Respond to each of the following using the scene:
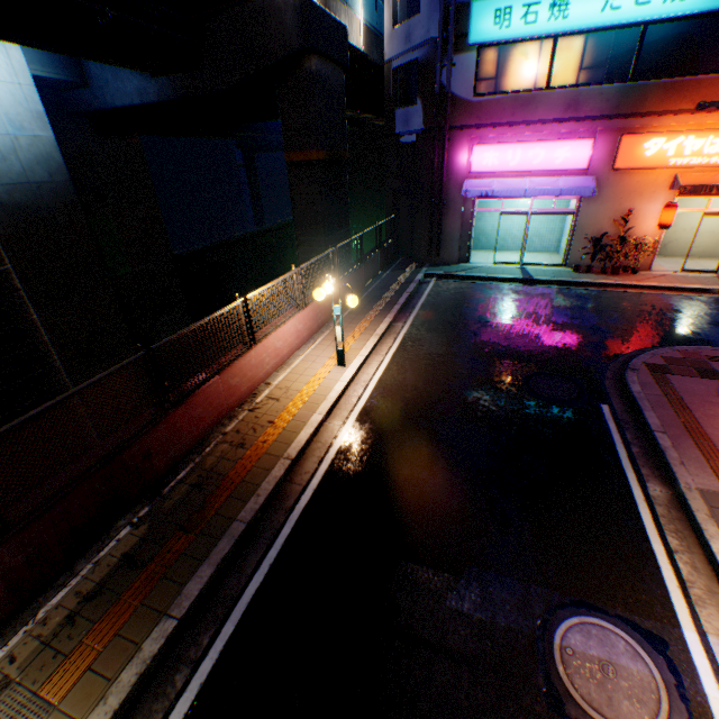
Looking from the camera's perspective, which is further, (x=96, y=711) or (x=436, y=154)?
(x=436, y=154)

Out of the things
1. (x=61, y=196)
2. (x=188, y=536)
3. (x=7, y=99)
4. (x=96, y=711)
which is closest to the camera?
(x=96, y=711)

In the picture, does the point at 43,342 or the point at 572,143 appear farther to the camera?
the point at 572,143

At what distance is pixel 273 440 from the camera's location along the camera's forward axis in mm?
7035

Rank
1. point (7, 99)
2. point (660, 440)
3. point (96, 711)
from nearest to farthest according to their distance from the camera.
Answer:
point (96, 711)
point (660, 440)
point (7, 99)

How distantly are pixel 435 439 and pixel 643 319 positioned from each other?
950 centimetres

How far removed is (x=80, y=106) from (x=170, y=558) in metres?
19.0

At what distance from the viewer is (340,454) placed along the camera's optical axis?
6.93 m

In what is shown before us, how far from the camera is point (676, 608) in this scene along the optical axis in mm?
4391

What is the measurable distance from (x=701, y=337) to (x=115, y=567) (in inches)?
586

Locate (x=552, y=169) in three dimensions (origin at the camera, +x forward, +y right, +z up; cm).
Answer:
(1484, 796, 786)

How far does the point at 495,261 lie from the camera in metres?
18.2

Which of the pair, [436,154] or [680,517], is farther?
[436,154]

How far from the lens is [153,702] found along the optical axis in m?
3.80

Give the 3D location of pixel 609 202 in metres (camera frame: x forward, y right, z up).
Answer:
(14.88, 10.35, 6.49)

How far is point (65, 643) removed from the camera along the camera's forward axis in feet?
13.6

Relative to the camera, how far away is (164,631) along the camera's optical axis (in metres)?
4.21

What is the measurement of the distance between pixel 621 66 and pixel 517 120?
371 cm

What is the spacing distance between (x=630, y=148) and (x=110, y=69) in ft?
66.2

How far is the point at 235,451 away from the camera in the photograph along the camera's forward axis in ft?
22.4

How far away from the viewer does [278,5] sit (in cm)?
1105

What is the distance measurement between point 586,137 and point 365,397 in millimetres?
14443

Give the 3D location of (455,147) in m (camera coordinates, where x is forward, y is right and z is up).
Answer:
(15.56, 4.16, 9.17)
